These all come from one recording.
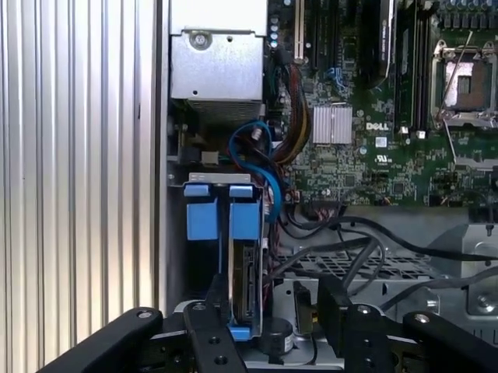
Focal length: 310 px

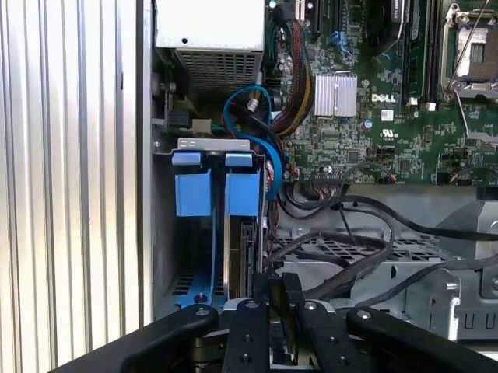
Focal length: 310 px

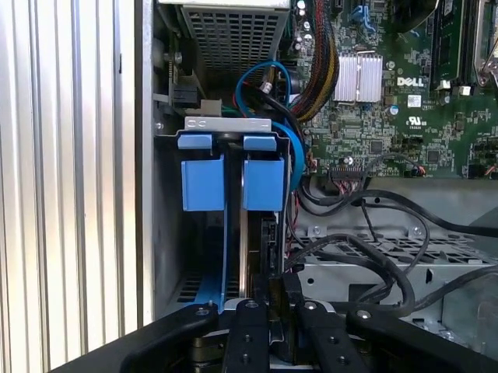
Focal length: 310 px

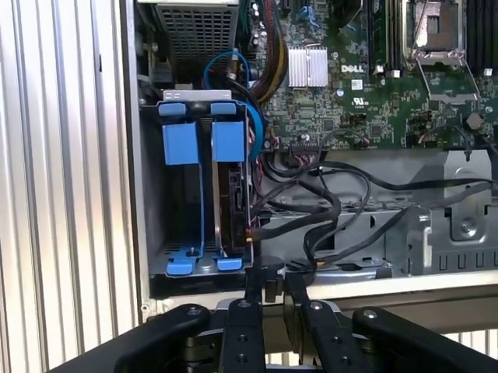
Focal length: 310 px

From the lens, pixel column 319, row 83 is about 338 mm away.
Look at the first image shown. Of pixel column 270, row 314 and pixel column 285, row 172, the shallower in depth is pixel column 270, row 314.
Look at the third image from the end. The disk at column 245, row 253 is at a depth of 199 mm.
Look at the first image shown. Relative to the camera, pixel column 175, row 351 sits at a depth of 99 mm.
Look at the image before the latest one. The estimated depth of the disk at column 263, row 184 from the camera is 159 mm.
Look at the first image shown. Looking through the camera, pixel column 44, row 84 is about 368 mm away.
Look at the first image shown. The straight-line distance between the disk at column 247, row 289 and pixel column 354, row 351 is 149 mm.
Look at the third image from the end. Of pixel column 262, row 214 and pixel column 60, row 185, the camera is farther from pixel column 60, row 185.
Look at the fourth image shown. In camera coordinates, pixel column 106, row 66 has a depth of 342 mm.
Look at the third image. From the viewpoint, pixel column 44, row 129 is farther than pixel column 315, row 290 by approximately 82 mm.
